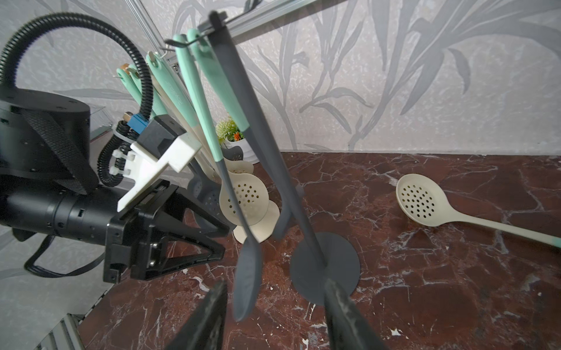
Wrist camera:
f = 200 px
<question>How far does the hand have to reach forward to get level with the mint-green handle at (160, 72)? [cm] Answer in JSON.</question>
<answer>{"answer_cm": 26}</answer>
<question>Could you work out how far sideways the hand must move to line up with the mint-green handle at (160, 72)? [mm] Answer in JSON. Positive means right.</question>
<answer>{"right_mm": -171}</answer>
